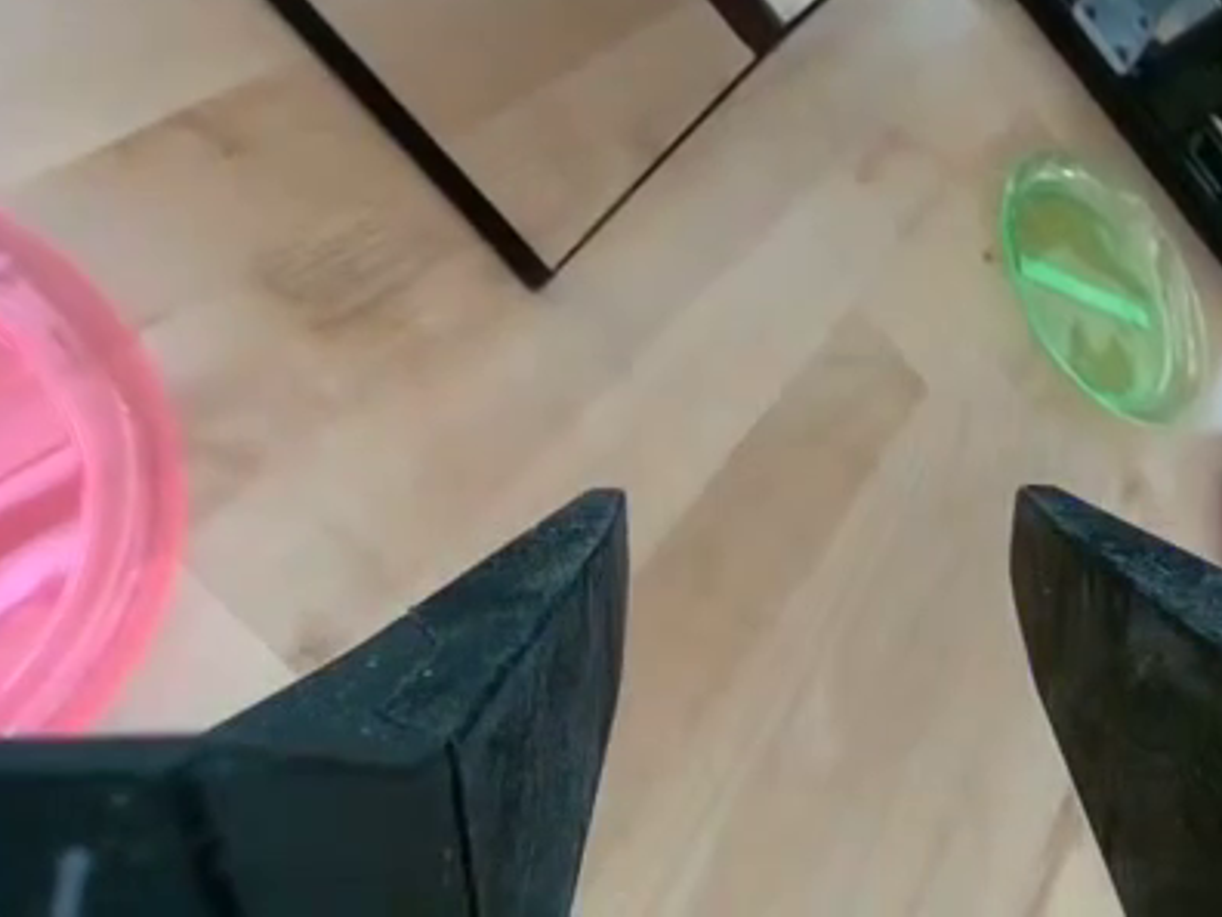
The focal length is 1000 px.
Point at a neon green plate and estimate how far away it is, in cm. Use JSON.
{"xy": [1097, 273], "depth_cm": 52.6}
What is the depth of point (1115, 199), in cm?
56.3
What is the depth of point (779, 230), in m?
0.40
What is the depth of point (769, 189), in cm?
40.7
